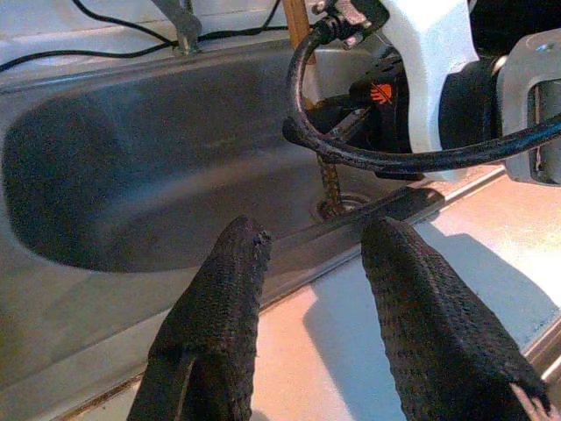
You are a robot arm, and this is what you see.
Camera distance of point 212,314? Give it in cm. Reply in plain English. Looking through the camera, point 212,314 is about 6.5 cm away.
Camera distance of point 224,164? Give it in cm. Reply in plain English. Looking through the camera, point 224,164 is about 53.0 cm away.
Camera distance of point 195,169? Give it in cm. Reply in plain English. Looking through the camera, point 195,169 is about 51.0 cm away.
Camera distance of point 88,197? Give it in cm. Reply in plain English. Looking through the camera, point 88,197 is about 40.9 cm away.
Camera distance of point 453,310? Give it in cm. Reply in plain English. Looking through the camera, point 453,310 is about 6.3 cm away.
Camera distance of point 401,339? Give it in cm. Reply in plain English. Looking through the camera, point 401,339 is about 7.3 cm away.
